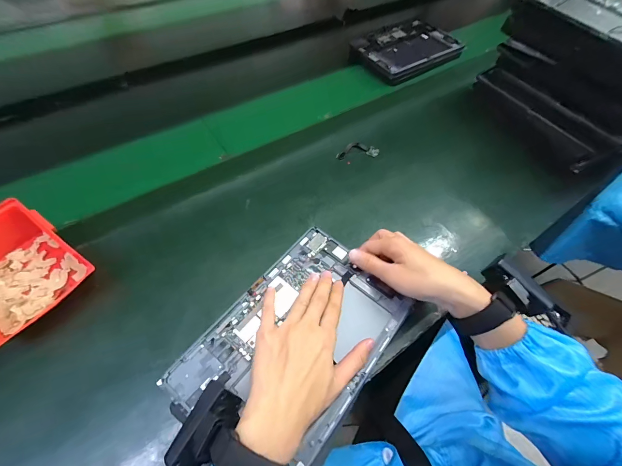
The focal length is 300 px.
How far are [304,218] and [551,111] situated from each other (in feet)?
1.57

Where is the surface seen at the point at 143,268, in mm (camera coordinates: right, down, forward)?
(-232, 49, 420)

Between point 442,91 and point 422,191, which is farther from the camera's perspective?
point 442,91

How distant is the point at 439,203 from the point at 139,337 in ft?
1.56

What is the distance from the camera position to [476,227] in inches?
18.51

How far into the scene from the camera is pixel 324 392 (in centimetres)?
29.4

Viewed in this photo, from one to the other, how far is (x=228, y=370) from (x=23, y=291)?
0.28 meters

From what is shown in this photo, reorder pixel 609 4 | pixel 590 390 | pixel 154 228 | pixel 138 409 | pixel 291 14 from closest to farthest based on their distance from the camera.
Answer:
pixel 590 390 → pixel 138 409 → pixel 154 228 → pixel 609 4 → pixel 291 14

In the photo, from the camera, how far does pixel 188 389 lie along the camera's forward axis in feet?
1.02

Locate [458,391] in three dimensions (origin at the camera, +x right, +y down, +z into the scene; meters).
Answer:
(0.243, 0.261, 0.499)

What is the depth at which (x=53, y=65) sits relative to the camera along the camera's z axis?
103.9cm

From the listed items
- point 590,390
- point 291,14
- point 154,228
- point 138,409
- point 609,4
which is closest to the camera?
point 590,390

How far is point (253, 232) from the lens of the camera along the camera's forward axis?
18.01 inches

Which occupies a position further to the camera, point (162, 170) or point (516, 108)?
point (162, 170)

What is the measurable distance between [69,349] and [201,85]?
2.069ft

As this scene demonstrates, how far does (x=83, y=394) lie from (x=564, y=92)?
2.658 feet

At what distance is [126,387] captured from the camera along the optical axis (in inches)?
13.36

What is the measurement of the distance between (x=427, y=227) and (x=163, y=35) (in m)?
1.27

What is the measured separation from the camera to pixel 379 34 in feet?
2.44

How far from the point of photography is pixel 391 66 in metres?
0.67

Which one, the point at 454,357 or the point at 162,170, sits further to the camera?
the point at 162,170

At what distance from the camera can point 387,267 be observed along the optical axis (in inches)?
14.37

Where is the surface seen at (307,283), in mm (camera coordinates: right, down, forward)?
(-4, 62, 373)
